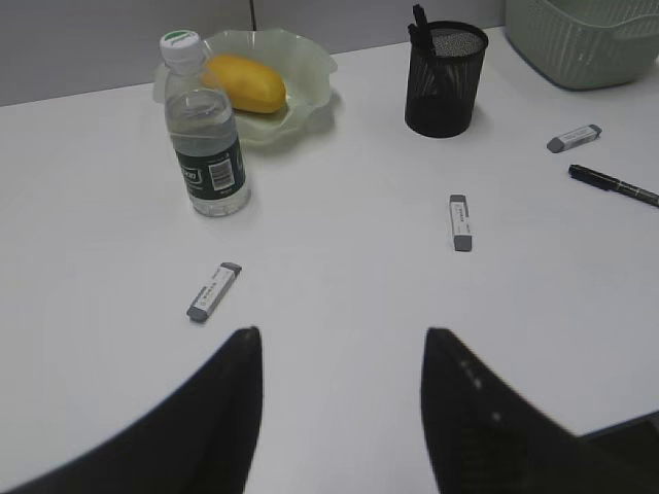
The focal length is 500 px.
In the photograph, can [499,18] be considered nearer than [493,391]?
No

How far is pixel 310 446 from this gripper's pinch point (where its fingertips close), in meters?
0.26

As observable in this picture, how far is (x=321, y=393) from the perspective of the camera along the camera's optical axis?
37.5 centimetres

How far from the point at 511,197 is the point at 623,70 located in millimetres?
258

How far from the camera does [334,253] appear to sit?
469mm

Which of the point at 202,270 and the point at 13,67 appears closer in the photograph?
the point at 202,270

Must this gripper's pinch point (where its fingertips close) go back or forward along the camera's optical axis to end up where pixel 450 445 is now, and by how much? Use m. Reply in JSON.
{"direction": "back", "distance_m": 0.025}

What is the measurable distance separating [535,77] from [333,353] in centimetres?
48.4

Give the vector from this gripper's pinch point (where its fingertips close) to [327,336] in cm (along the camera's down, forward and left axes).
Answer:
(5.4, 28.8, 0.4)

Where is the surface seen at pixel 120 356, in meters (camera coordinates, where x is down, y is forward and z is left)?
(0.100, 0.400, 0.164)

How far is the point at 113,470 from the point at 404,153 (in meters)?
0.53

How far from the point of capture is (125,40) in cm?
63.2

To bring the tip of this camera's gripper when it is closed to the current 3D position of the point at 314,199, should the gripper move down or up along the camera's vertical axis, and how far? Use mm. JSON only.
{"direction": "up", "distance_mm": 63}

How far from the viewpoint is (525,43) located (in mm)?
680

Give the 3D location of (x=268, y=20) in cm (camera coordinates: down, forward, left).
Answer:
(-27.3, 66.4, 8.1)

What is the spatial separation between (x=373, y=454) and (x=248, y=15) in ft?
1.79

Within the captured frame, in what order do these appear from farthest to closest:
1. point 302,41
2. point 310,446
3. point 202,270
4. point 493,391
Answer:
point 302,41
point 202,270
point 310,446
point 493,391

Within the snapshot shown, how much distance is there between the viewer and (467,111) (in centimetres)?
57.4

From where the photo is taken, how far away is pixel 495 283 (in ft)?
1.45

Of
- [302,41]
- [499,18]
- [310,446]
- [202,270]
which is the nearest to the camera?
[310,446]

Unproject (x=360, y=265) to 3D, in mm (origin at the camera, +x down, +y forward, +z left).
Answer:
(32, 459, -28)

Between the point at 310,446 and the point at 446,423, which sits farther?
the point at 310,446

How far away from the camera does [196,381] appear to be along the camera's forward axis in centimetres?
9.2

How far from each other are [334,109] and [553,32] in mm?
278

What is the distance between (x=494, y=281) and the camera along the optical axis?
0.44m

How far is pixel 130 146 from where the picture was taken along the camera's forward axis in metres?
0.59

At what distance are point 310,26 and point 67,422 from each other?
54.5 cm
